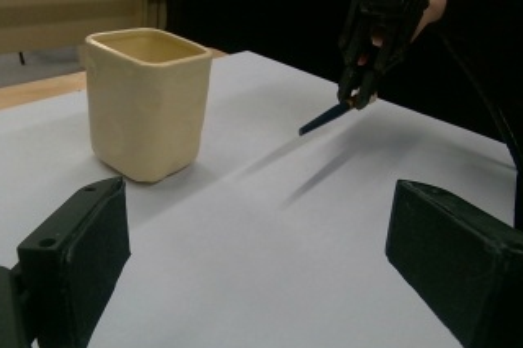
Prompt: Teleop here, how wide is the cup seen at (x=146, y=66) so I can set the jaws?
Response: 9.8 cm

